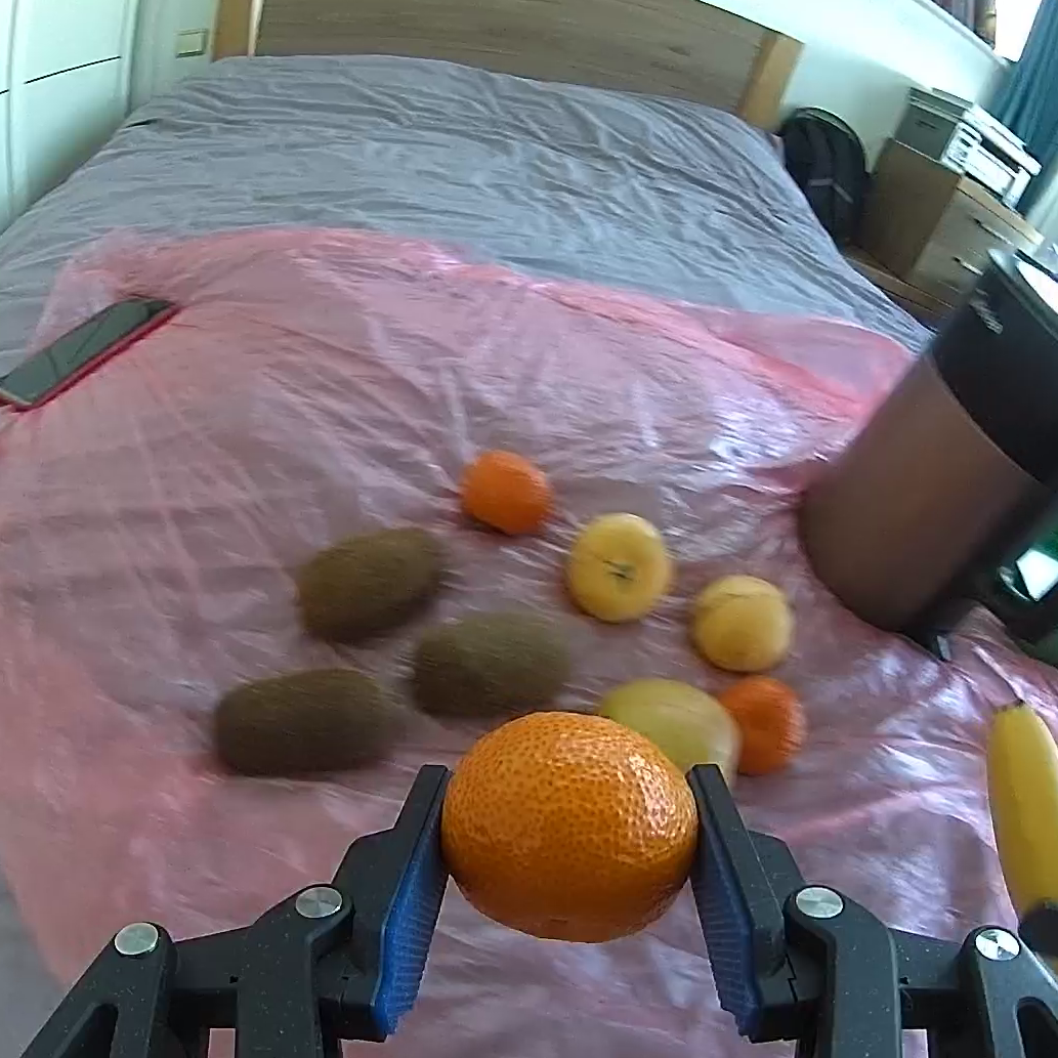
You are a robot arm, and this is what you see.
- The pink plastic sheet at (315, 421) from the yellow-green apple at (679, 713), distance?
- 24.6 centimeters
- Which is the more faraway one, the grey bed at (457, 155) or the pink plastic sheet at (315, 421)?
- the grey bed
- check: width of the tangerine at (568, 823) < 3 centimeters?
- no
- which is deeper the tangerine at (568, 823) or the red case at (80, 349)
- the red case
